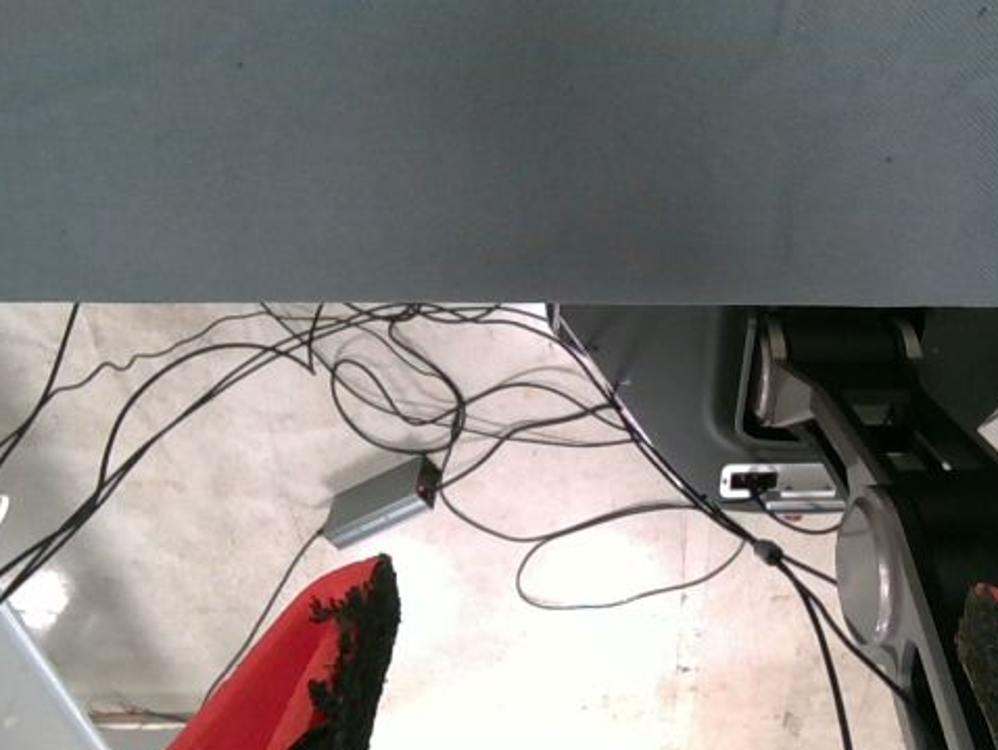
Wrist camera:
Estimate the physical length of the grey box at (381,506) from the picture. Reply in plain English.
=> Taking its longest dimension, the grey box at (381,506) measures about 0.2 m.
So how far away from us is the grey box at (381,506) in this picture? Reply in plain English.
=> The grey box at (381,506) lies at roughly 1.4 m from the camera.
